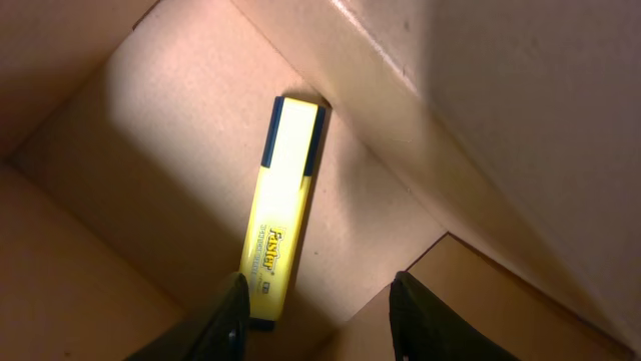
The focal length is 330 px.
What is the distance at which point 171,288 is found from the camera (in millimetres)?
169

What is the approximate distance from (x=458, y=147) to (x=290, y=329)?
0.15 metres

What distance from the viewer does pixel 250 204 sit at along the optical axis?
165 millimetres

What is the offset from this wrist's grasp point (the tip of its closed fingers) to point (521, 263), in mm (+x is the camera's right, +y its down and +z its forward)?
(66, -8, 9)

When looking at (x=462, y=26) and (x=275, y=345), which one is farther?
(x=275, y=345)

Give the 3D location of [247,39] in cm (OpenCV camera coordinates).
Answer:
(-3.3, -6.5, 15.2)

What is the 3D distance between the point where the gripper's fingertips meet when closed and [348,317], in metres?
0.10

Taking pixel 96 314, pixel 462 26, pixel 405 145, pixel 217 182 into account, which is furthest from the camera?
pixel 217 182

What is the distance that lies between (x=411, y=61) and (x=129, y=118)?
0.14m

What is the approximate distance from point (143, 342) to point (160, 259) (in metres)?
0.04

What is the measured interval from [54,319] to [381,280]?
0.14 meters

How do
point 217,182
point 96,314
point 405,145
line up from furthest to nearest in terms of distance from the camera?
point 217,182 > point 96,314 > point 405,145

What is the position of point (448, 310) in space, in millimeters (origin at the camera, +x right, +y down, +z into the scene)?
(30, 30, 73)

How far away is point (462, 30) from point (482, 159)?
2.6 cm

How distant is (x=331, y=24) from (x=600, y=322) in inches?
4.04

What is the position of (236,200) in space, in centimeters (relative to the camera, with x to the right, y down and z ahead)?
(-4.1, 1.1, 16.4)

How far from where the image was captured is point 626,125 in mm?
69

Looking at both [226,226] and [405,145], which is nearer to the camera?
[405,145]

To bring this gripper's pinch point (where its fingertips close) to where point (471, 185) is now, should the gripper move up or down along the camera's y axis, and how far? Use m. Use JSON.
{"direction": "up", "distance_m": 0.033}

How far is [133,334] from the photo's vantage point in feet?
0.45

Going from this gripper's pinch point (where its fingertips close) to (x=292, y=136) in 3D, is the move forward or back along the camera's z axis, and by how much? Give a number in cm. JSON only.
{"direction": "forward", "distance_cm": 5.1}

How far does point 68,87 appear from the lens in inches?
5.66

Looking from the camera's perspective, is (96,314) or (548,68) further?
(96,314)

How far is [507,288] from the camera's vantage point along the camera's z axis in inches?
4.87

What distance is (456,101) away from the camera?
2.57 inches

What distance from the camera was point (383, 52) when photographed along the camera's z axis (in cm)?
6.3

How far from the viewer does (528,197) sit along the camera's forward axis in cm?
7.0
